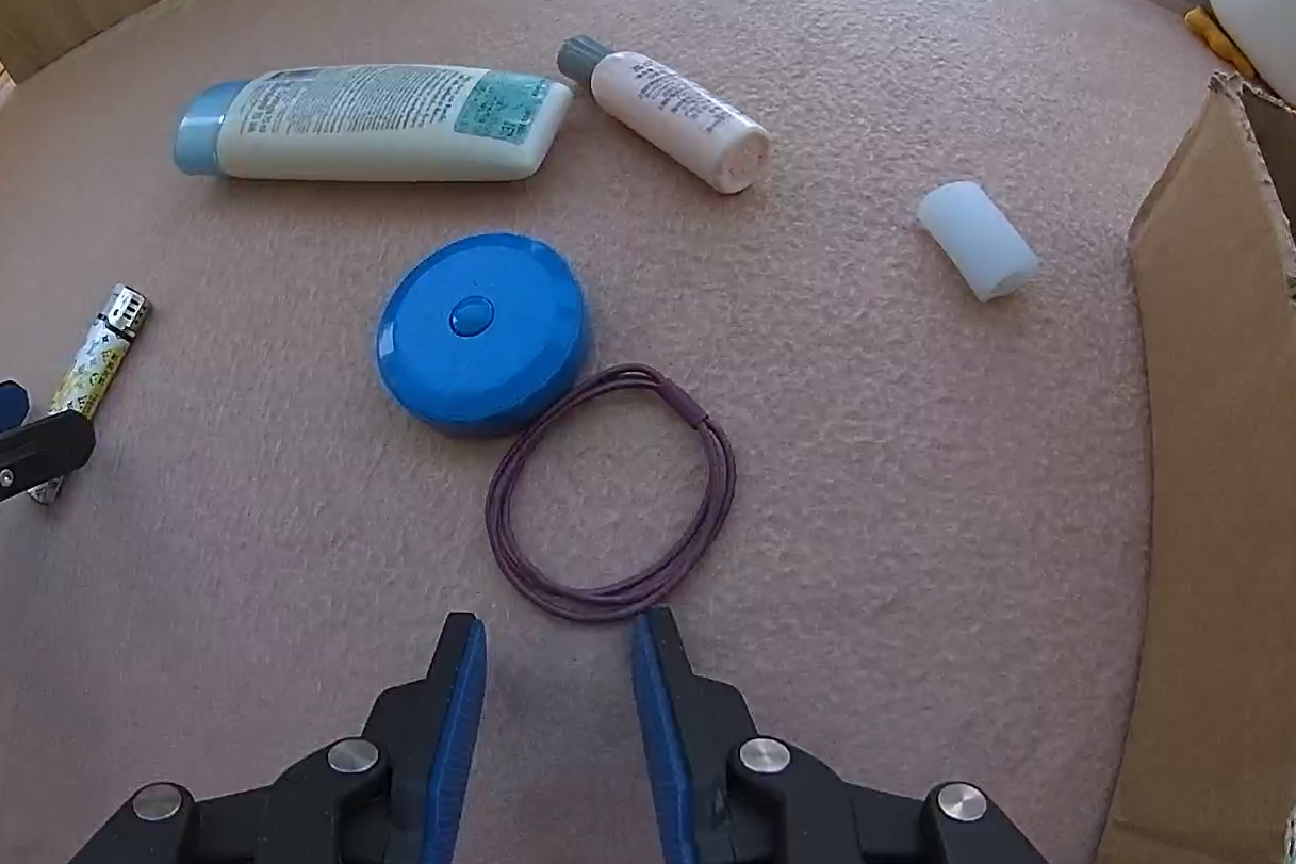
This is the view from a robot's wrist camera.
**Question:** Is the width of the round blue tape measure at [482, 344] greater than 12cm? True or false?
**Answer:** false

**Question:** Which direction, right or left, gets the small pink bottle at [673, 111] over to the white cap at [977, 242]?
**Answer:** right

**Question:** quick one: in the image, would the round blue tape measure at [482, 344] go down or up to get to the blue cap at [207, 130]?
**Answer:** up

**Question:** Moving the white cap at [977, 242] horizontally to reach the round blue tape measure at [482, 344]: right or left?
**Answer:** left

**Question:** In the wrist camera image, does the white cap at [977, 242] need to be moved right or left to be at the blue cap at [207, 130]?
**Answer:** left

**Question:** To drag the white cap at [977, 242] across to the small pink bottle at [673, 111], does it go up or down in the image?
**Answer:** up

